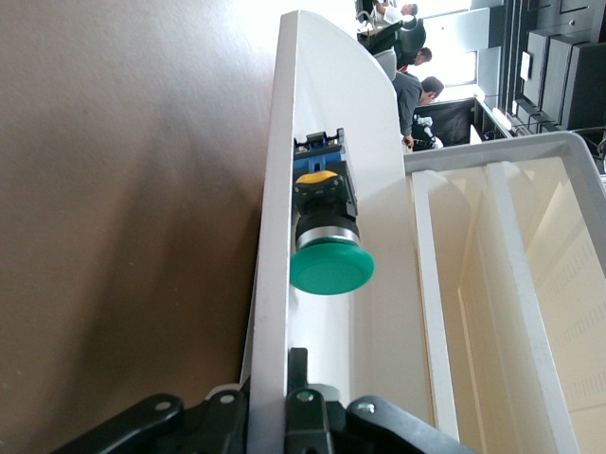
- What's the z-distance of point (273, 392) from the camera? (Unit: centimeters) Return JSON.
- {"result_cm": 11.4}
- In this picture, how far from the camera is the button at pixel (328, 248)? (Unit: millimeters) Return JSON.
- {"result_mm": 151}
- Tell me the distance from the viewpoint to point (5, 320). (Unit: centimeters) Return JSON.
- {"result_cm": 12.9}
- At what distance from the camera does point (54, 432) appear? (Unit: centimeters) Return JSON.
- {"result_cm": 14.4}
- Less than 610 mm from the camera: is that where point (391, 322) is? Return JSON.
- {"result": true}
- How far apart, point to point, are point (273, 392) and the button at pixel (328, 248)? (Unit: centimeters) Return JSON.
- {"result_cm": 6.0}
